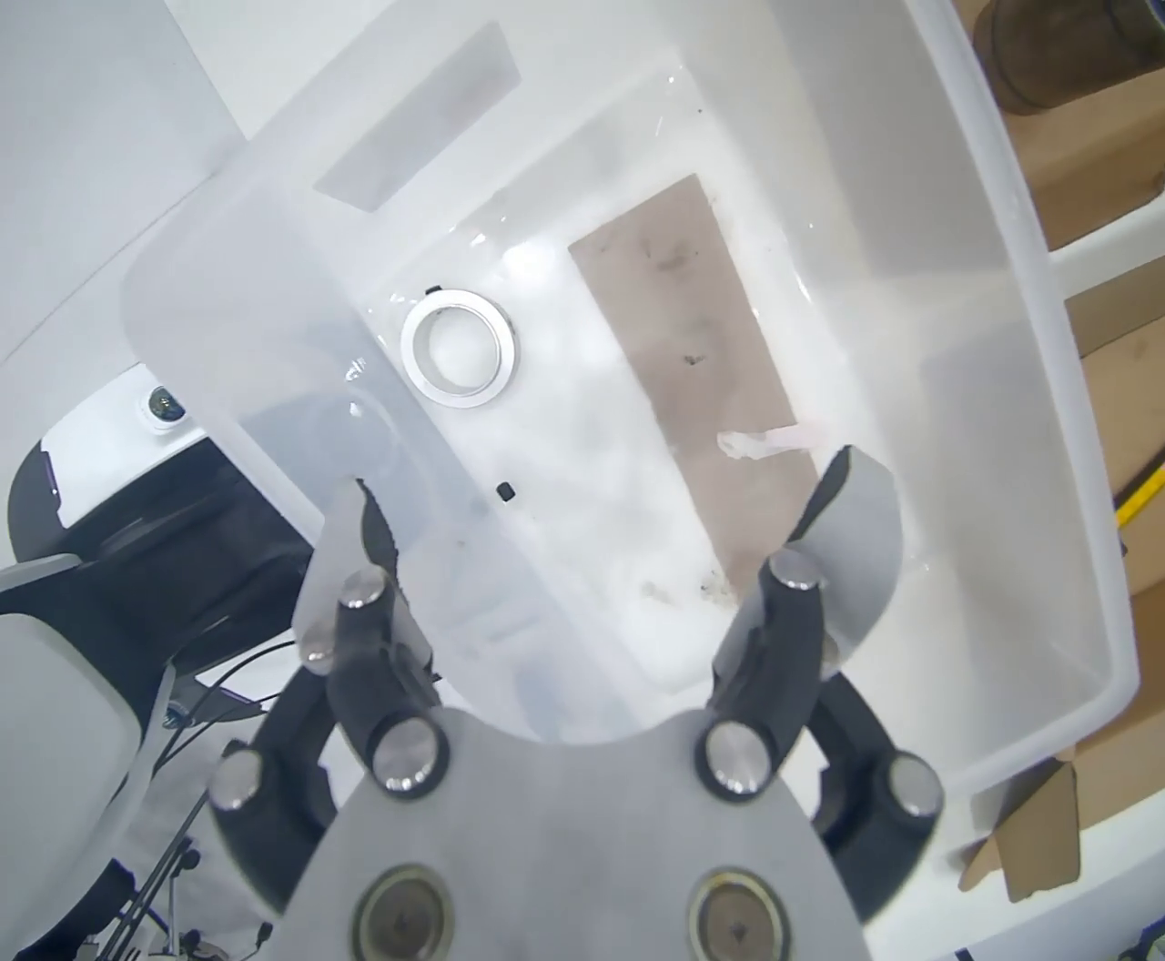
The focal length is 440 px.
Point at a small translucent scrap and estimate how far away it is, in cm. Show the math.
Pixel: (765, 446)
Opposite edges: (720, 448), (822, 435)
Size in the image = √((822 − 720)² + (448 − 435)²) = 103 px
Real size ≈ 4.9 cm
Depth = focal length × real size ÷ size in the image = 440 × 4.9 ÷ 103 = 20.9 cm
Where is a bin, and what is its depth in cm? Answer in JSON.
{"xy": [1028, 274], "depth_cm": 10.0}
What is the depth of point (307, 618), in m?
0.085
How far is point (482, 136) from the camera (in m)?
0.167
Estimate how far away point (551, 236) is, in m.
0.178
